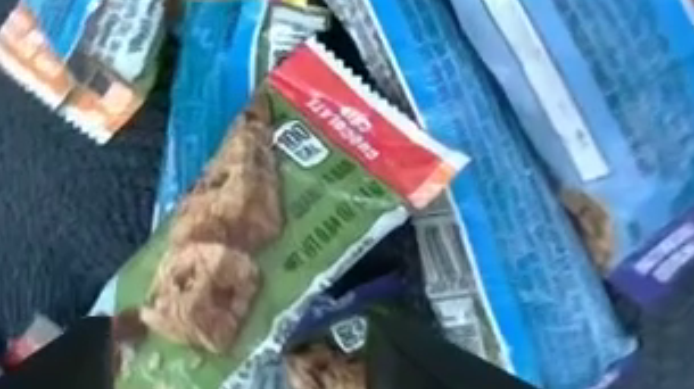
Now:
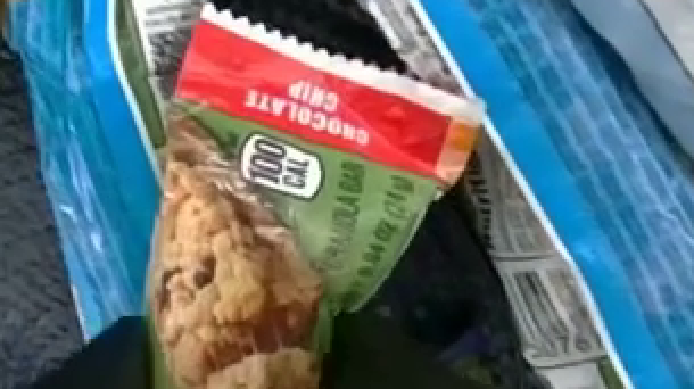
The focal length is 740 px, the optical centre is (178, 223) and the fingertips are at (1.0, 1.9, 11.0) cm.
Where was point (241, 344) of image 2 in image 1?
[217, 234]
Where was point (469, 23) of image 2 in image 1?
[412, 48]
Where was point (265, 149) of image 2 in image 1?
[297, 130]
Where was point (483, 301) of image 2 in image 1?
[404, 258]
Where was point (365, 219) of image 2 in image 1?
[333, 198]
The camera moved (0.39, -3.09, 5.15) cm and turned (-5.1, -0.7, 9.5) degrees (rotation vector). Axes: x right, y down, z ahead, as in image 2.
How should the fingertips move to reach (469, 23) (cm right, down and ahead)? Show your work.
In image 1: (412, 48)
Lens distortion: small
With the camera's turn undone = (412, 48) rotated by (5.1, 0.7, -9.5) degrees = (390, -62)
Parallax in y = -62 - 23 = -85 px
Pixels from centre = -62 - 223 = -285 px
Depth = (focal length · move down - pixels from centre · move ahead) / parallax = (740 · (-3.09) - (-285) · 5.15) / (-85) = (-2286.6 - (-1467.75)) / (-85) = -818.85 / (-85) = 9.6 cm
Right of the camera = (x - centre x) · depth / focal length = (469 - 178) · 9.6 / 740 = 3.8 cm
Down from the camera = (y - centre y) · depth / focal length = (23 - 223) · 9.6 / 740 = -2.6 cm
Offset = (right, down, depth) - fingertips = (3.8, -2.6, 9.6) - (1.0, 1.9, 11.0) = (2.8, -4.5, -1.4) cm
Would closing now pinch that exact spot? no
